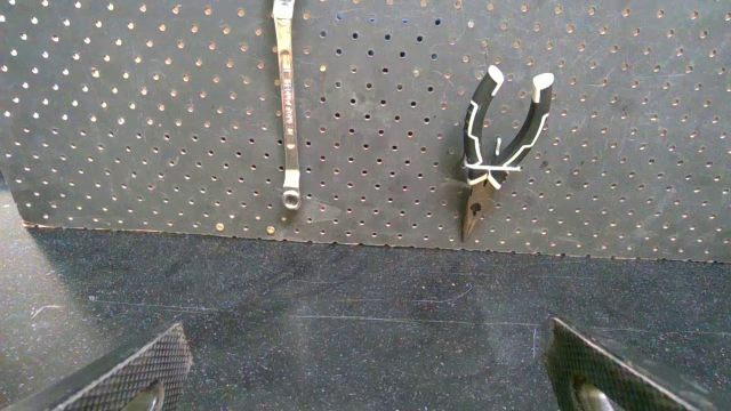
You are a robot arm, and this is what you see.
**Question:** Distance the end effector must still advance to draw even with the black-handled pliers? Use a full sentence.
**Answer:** Depth-wise, along the approach, the black-handled pliers lie in front of the fingers by 225 mm.

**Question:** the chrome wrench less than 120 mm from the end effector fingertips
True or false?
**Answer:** false

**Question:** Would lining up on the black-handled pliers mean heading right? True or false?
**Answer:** true

